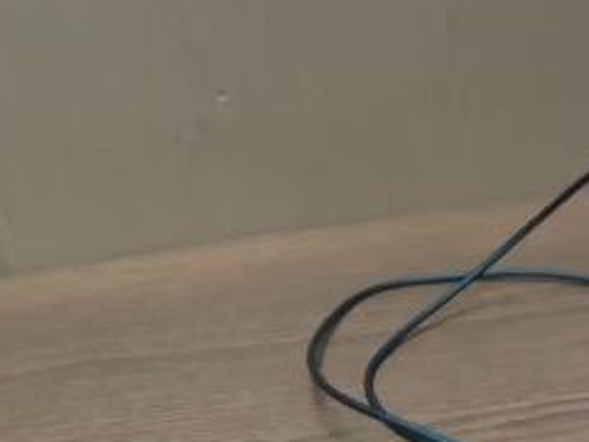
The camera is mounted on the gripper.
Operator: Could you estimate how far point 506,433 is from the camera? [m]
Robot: approximately 0.39 m
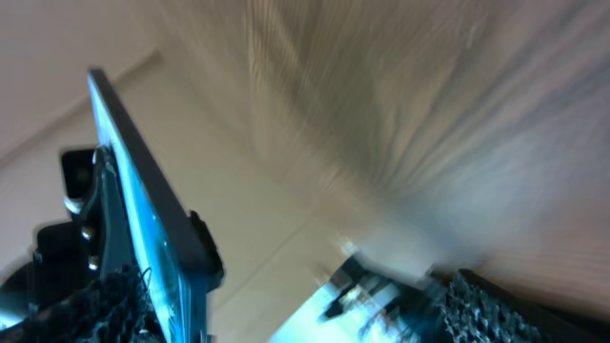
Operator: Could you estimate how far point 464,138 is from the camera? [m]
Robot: approximately 0.19 m
